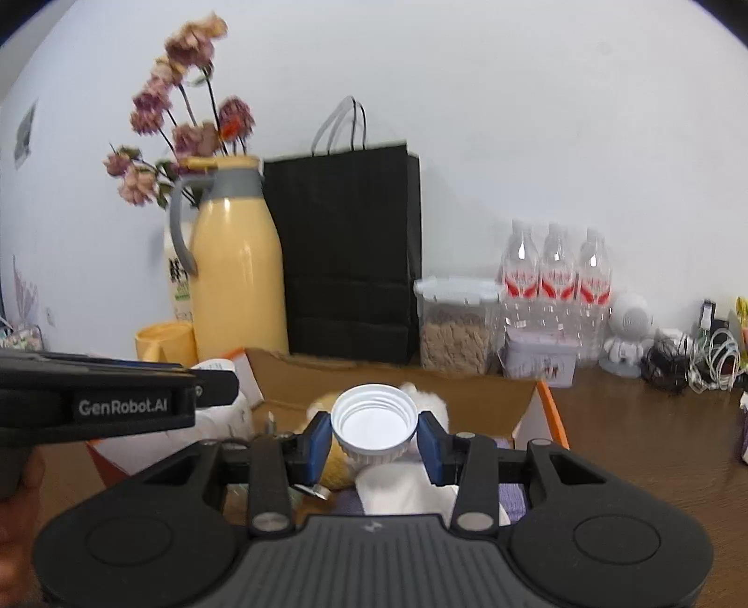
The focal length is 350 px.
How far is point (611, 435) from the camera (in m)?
0.31
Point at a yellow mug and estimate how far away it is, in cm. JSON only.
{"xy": [162, 343], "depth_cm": 40.2}
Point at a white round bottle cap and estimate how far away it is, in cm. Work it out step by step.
Position in the image: (375, 419)
Endpoints: (374, 384), (374, 463)
Size in pixels = 463 - 384 = 79 px
Physical size ≈ 3.4 cm
Depth = focal length * physical size / size in pixels = 350 * 3.4 / 79 = 15.1 cm
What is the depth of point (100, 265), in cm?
82.7
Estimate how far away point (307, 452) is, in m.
0.10
